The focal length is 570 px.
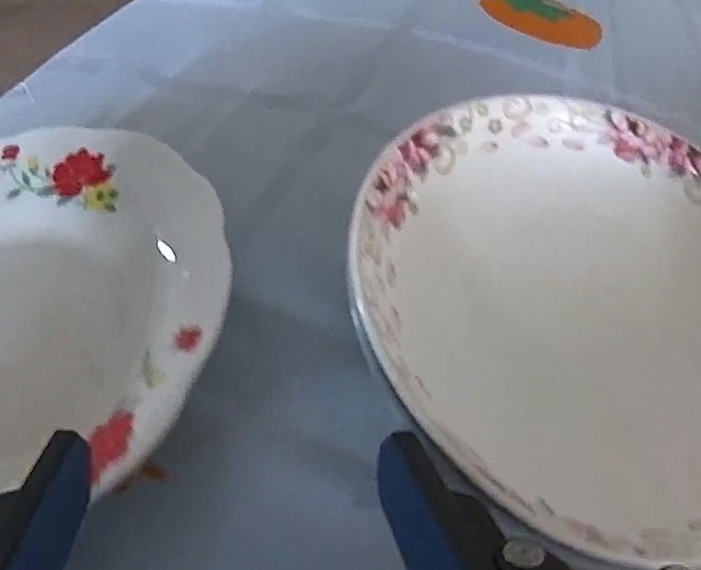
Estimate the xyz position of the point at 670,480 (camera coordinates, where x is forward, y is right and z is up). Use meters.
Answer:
(0.142, 0.098, -0.055)

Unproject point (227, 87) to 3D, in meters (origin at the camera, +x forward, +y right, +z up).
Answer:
(0.272, -0.060, 0.101)

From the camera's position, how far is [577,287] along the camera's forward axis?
7.50 inches

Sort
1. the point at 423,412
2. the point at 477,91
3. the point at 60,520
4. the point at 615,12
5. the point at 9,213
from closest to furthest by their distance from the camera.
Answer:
the point at 60,520
the point at 423,412
the point at 9,213
the point at 477,91
the point at 615,12

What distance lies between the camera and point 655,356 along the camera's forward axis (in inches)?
6.86

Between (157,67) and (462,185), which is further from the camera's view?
(157,67)

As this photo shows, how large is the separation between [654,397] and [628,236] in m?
0.064

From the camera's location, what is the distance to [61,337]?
17.1 centimetres

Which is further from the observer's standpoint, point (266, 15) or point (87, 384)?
point (266, 15)

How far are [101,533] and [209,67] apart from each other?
243 millimetres

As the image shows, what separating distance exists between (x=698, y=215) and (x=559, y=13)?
0.234m

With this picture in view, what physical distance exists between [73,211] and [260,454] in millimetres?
120

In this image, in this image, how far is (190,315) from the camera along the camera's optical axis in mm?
154

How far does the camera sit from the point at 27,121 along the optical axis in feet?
0.852

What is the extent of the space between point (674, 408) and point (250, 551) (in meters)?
0.139

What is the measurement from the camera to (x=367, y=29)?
317mm

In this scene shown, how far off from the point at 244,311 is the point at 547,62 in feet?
0.786

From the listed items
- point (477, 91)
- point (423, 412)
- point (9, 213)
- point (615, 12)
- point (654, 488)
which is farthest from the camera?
point (615, 12)

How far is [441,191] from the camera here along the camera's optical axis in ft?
0.644

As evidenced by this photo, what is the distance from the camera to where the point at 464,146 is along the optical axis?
20.1cm

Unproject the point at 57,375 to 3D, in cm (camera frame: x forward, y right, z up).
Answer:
(16.2, -9.2, -2.9)

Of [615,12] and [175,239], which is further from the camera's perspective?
[615,12]

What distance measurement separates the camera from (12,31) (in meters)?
2.222
